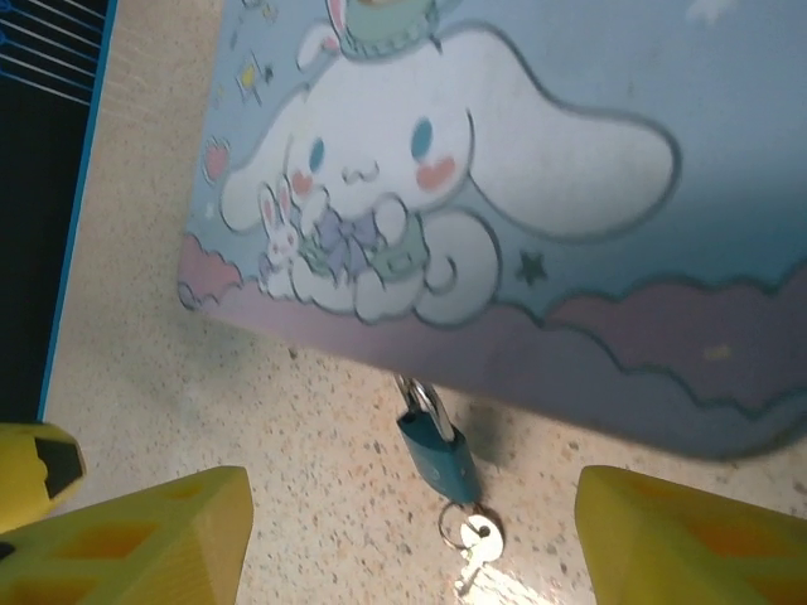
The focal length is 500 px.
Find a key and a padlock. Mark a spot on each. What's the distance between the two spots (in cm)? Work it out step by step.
Key: pixel (481, 535), depth ≈ 16.1 cm
Padlock: pixel (435, 441), depth ≈ 14.5 cm
Offset across the image ≈ 3.9 cm
Depth offset = 16.1 − 14.5 = 1.6 cm
Straight-line distance = √(offset across the image² + depth offset²) = √(3.9² + 1.6²) = 4.2 cm
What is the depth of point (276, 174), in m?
0.130
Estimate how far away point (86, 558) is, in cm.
6.2
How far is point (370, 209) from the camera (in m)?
0.103
